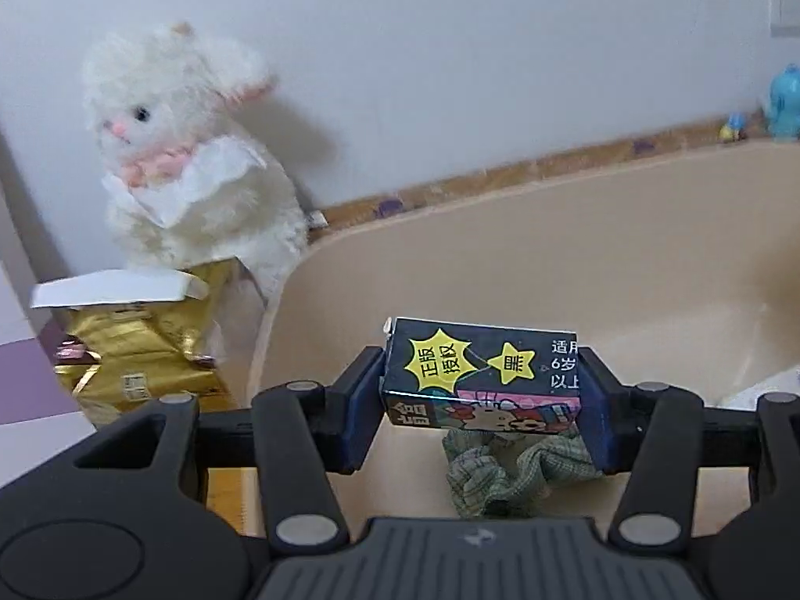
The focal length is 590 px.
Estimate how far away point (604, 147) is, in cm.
55.9
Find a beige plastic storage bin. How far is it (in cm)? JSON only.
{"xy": [702, 269], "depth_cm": 32.7}
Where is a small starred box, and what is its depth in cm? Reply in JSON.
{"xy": [446, 375], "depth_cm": 13.4}
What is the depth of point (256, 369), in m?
0.207
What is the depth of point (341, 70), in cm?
47.8
